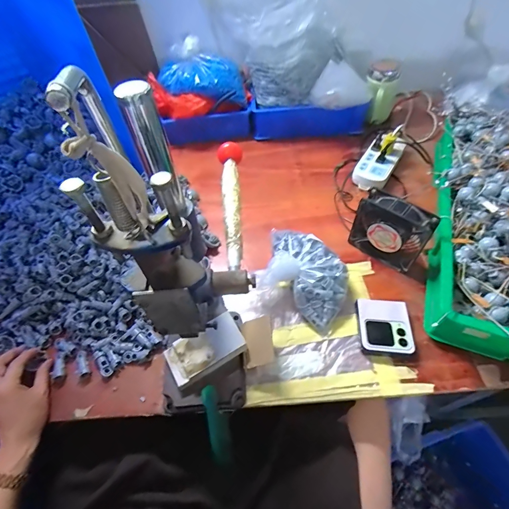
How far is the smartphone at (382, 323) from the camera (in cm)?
47.1
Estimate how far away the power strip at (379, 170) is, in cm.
70.7
